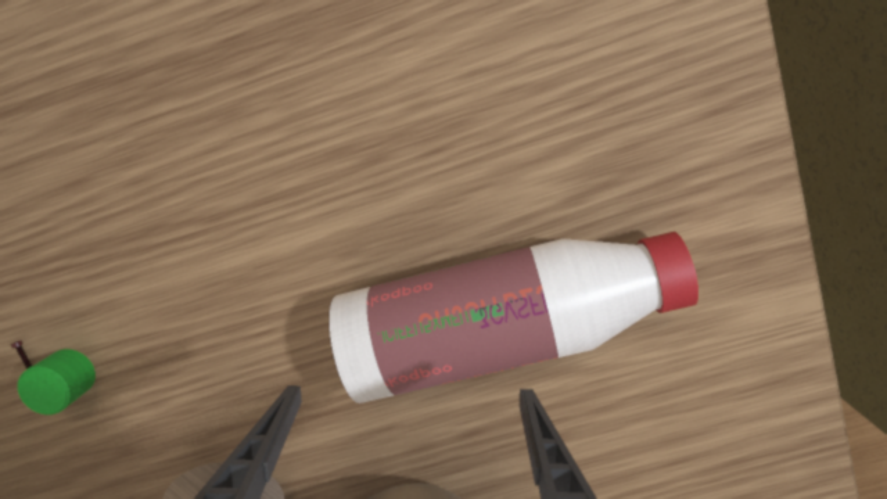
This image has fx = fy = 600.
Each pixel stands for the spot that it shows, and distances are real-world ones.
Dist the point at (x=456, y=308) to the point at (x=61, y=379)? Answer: 177 millimeters
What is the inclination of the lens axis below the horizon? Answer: 75 degrees
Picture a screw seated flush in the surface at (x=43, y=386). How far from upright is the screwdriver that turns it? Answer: 0 degrees
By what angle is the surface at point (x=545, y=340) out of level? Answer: 18 degrees
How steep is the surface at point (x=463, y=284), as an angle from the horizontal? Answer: 57 degrees
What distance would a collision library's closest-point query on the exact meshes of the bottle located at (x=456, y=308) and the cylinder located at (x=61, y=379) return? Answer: 126 millimeters
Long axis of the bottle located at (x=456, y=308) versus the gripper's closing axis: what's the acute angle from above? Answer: 16 degrees
